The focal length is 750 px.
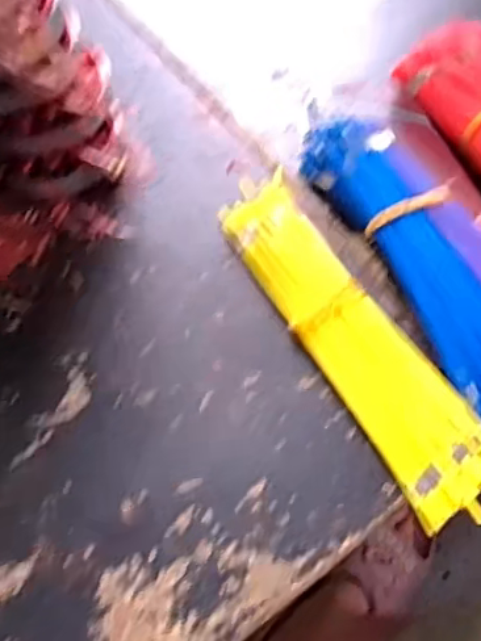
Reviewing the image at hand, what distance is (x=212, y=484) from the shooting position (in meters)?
0.42

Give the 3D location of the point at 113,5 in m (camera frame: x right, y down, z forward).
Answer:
(-0.093, -0.241, 0.614)

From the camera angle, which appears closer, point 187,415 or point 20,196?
point 187,415

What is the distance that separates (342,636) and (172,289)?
1.321 feet

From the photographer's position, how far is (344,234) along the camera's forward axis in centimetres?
49.6

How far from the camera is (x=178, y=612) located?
0.38 metres

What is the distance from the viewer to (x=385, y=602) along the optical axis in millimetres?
693

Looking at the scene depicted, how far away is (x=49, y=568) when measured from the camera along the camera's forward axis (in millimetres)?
399

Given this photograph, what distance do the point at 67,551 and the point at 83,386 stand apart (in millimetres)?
96

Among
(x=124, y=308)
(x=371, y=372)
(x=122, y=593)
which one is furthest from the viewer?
(x=124, y=308)

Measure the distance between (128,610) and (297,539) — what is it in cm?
9.2

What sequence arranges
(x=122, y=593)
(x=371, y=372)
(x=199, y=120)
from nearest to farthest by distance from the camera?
(x=122, y=593)
(x=371, y=372)
(x=199, y=120)

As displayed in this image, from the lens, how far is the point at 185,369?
0.46m

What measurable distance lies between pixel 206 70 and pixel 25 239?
185 mm

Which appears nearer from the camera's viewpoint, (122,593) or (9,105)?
(122,593)

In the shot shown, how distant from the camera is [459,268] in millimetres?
461

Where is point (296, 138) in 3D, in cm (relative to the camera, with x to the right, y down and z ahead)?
(4.2, -12.7, 53.6)

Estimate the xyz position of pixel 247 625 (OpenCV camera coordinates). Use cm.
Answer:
(0.5, 15.6, 37.9)

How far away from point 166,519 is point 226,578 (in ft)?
0.15

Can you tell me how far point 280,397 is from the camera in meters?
0.44

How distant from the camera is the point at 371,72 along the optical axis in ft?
1.93

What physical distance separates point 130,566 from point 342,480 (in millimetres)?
119

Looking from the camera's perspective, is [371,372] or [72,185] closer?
[371,372]
